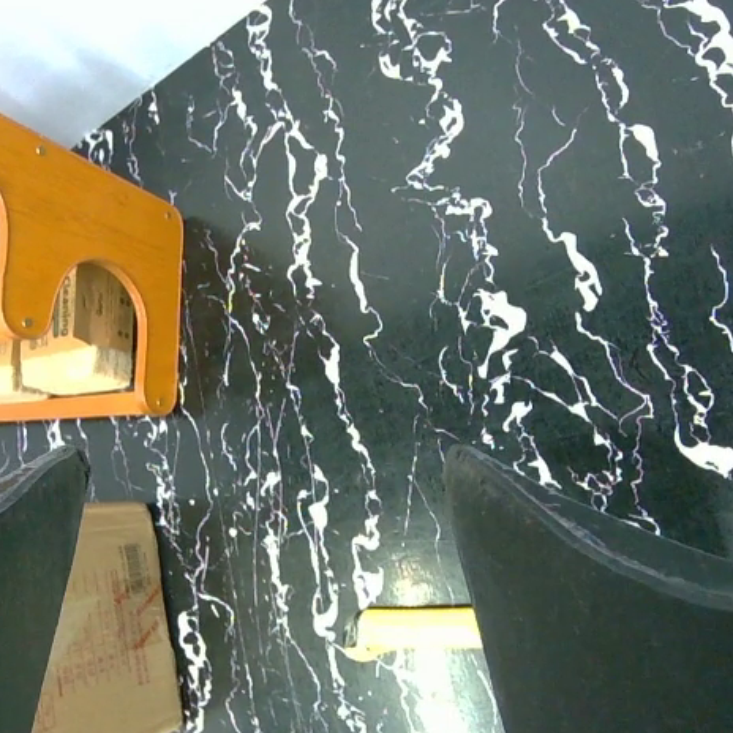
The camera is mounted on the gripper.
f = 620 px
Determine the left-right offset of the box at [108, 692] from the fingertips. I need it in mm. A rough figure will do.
118 mm left.
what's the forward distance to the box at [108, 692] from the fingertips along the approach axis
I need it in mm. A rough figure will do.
34 mm.
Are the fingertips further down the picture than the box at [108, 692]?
No.
